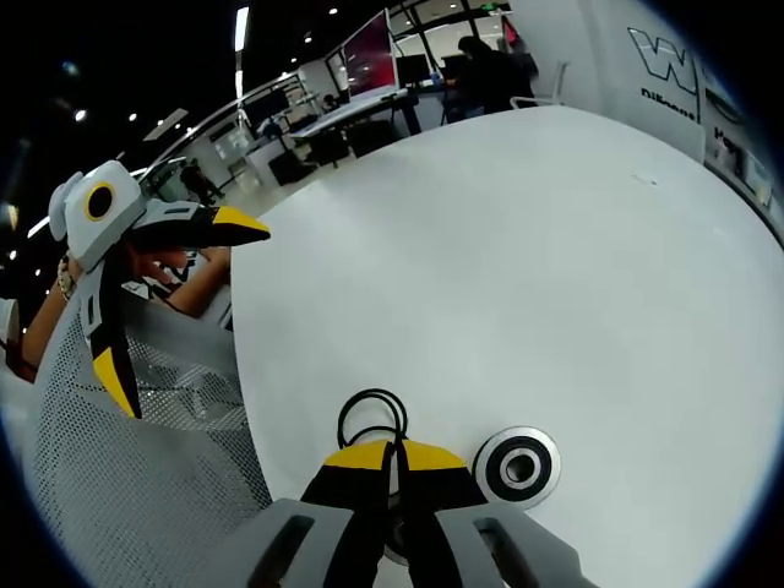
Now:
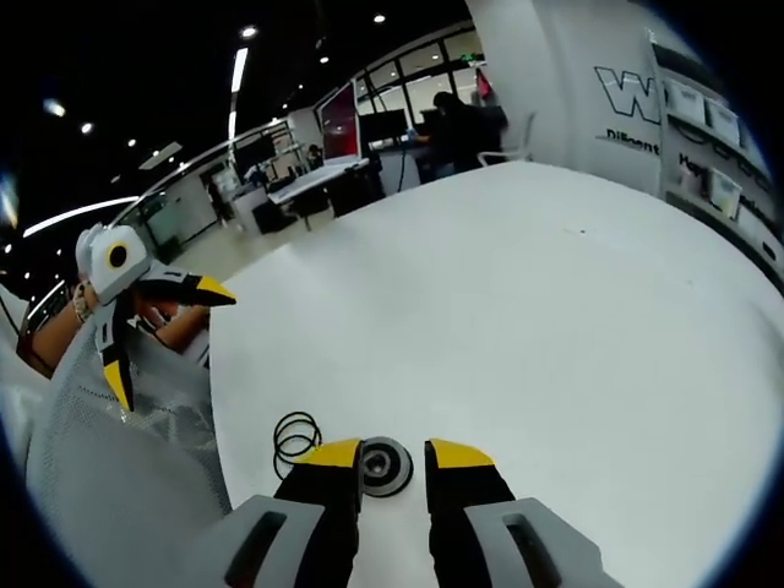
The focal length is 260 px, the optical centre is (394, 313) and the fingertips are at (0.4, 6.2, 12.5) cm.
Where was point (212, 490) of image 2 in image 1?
[243, 477]
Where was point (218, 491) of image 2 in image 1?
[251, 477]
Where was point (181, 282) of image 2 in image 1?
[190, 218]
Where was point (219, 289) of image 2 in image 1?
[246, 221]
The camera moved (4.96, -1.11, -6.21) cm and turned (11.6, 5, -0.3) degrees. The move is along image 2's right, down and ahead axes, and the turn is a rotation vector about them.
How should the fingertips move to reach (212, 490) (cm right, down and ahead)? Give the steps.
In image 1: (243, 477)
Lens distortion: too large to triangulate
Depth ≈ 15.1 cm
Right of the camera ≈ -16.7 cm
Down from the camera ≈ 16.3 cm
Offset = (right, down, depth) − fingertips = (-16.7, 16.3, 15.1) − (0.4, 6.2, 12.5) = (-17.1, 10.1, 2.6) cm
Between the fingers? no
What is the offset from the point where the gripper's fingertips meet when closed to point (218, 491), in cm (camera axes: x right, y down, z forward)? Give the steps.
In image 1: (251, 477)
Lens distortion: too large to triangulate
Depth ≈ 15.4 cm
Right of the camera ≈ -16.2 cm
Down from the camera ≈ 16.4 cm
Offset = (right, down, depth) − fingertips = (-16.2, 16.4, 15.4) − (0.4, 6.2, 12.5) = (-16.6, 10.2, 2.9) cm
Between the fingers? no
